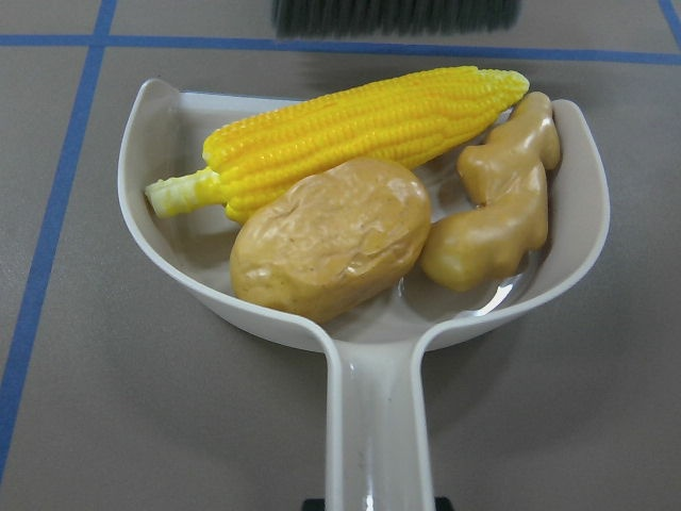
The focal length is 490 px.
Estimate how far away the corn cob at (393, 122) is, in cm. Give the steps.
Actual size ~ 20.2 cm
Edges: (149, 200), (526, 80)
Apparent size = sqrt((526 - 149)**2 + (200 - 80)**2) = 396 px
Depth = focal length * actual size / apparent size = 490 * 20.2 / 396 = 25.0 cm
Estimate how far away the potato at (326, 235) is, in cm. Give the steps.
Actual size ~ 5.6 cm
Edges: (297, 183), (363, 300)
Apparent size = sqrt((363 - 297)**2 + (300 - 183)**2) = 134 px
Depth = focal length * actual size / apparent size = 490 * 5.6 / 134 = 20.5 cm
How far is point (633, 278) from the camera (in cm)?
25.7
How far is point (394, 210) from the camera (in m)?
0.205
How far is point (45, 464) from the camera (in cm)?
20.3
